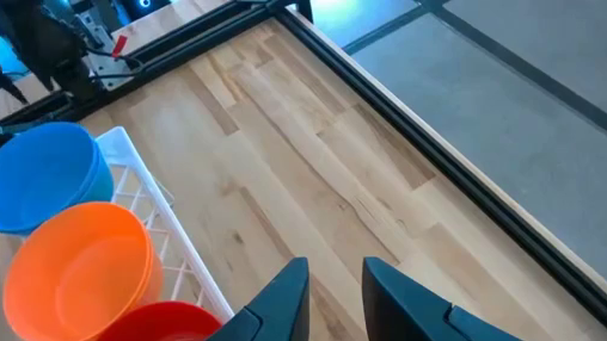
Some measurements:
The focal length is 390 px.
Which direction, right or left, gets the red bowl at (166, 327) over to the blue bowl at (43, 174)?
left
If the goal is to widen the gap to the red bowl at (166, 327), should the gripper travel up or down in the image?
up
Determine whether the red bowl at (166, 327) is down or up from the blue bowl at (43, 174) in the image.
down
